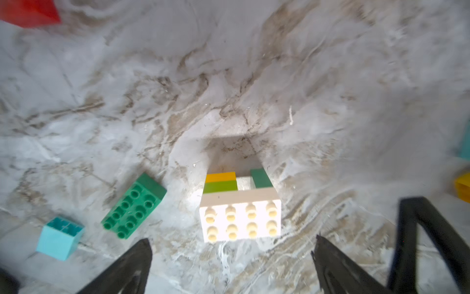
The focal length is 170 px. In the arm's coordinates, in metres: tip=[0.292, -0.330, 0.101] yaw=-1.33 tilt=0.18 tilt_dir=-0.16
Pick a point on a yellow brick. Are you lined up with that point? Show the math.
Yellow brick: at (224, 177)
Spot straight below the gripper: (229, 211)
Error right in the image ≈ -0.002 m
Error up in the image ≈ 0.006 m
Image right, in the arm's axes = (cos(yaw), sin(yaw)) = (cos(-1.33), sin(-1.33)) = (0.238, -0.971)
Image up, in the arm's axes = (-sin(yaw), cos(yaw)) = (0.971, 0.238)
Move = error right × image right + error up × image up = -0.002 × (0.238, -0.971) + 0.006 × (0.971, 0.238) = (0.005, 0.003) m
Target = tip + move = (0.292, -0.330) + (0.005, 0.003) = (0.297, -0.327) m
Length of the move = √(0.005² + 0.003²) = 0.006 m
Lined up (within 0.02 m)? 0.006 < 0.02, so yes
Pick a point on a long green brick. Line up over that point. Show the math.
Long green brick: at (142, 197)
Spot straight below the gripper: (229, 211)
Error right in the image ≈ -0.083 m
Error up in the image ≈ -0.012 m (as if seen from straight overhead; perspective puts the point's pixel above the landing spot)
Image right, in the arm's axes = (cos(yaw), sin(yaw)) = (cos(-1.33), sin(-1.33)) = (0.238, -0.971)
Image up, in the arm's axes = (-sin(yaw), cos(yaw)) = (0.971, 0.238)
Move = error right × image right + error up × image up = -0.083 × (0.238, -0.971) + (-0.012) × (0.971, 0.238) = (-0.031, 0.078) m
Target = tip + move = (0.292, -0.330) + (-0.031, 0.078) = (0.261, -0.252) m
Length of the move = √((-0.031)² + 0.078²) = 0.084 m
Lined up already (within 0.02 m)? 0.084 ≥ 0.02, so no
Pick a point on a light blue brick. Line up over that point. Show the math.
Light blue brick: at (61, 234)
Spot straight below the gripper: (229, 211)
Error right in the image ≈ -0.179 m
Error up in the image ≈ -0.055 m
Image right, in the arm's axes = (cos(yaw), sin(yaw)) = (cos(-1.33), sin(-1.33)) = (0.238, -0.971)
Image up, in the arm's axes = (-sin(yaw), cos(yaw)) = (0.971, 0.238)
Move = error right × image right + error up × image up = -0.179 × (0.238, -0.971) + (-0.055) × (0.971, 0.238) = (-0.096, 0.161) m
Target = tip + move = (0.292, -0.330) + (-0.096, 0.161) = (0.196, -0.169) m
Length of the move = √((-0.096)² + 0.161²) = 0.187 m
Lined up already (within 0.02 m)? 0.187 ≥ 0.02, so no
